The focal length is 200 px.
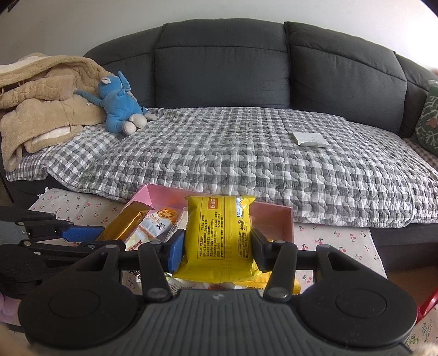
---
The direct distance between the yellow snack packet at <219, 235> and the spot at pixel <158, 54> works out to 0.897 m.
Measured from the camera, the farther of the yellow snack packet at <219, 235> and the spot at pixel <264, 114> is the spot at pixel <264, 114>.
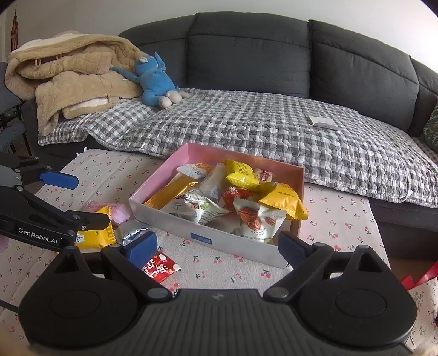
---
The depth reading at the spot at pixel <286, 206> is 0.263 m.
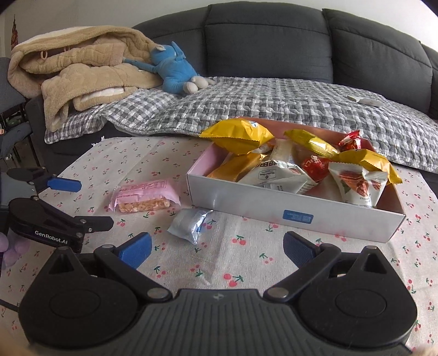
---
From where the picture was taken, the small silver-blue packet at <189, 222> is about 0.212 m away.
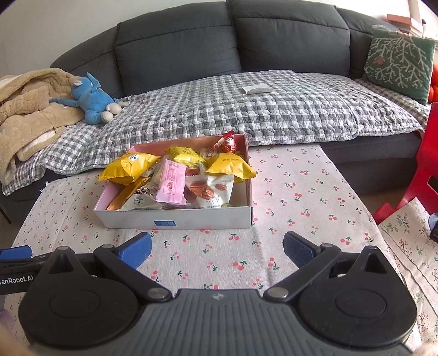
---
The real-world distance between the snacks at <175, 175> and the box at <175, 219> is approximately 0.062 m.
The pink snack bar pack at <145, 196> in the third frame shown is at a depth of 0.241 m.
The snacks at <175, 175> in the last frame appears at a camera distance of 0.281 m.
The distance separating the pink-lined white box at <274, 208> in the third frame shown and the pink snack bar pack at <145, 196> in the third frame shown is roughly 0.152 m.
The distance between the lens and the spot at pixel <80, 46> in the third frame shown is 0.578 m.
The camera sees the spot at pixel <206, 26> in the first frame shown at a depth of 0.693 m.
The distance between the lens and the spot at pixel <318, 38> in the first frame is 0.601 m.
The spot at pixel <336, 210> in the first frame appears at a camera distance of 0.308 m.
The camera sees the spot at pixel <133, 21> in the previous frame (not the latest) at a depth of 0.926 m.
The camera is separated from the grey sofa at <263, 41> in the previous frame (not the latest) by 0.683 m.
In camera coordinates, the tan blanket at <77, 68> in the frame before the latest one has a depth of 0.553 m.
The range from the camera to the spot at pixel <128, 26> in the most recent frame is 0.726 m.
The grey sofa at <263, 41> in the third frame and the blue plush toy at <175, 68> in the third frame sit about 0.390 m from each other.
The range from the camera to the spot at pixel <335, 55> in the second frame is 0.636 m.
